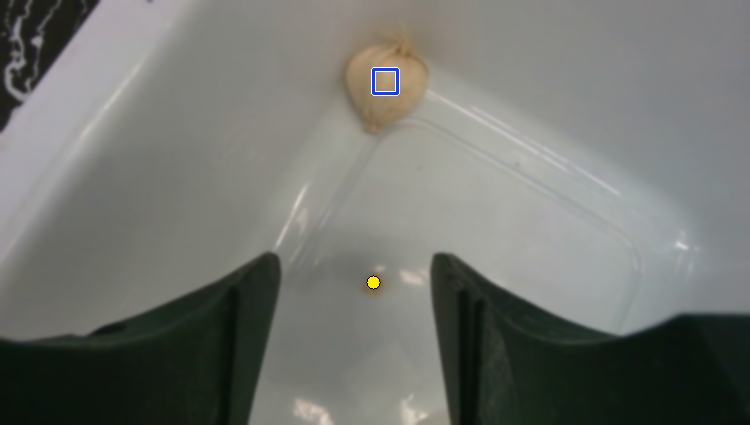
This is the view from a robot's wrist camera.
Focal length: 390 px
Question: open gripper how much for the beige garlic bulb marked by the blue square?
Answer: 4.8 cm

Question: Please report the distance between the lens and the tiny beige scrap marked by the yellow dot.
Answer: 23.6 cm

